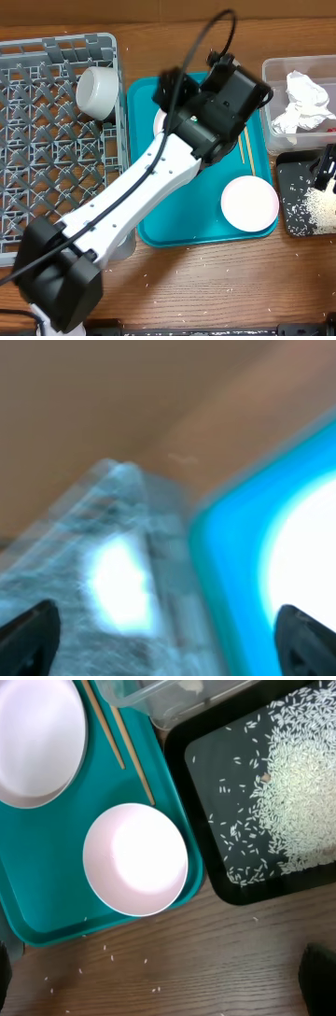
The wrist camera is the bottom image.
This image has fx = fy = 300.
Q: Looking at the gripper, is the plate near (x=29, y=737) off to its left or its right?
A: Looks like left.
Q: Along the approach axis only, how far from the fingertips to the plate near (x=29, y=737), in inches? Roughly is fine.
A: 14 in more.
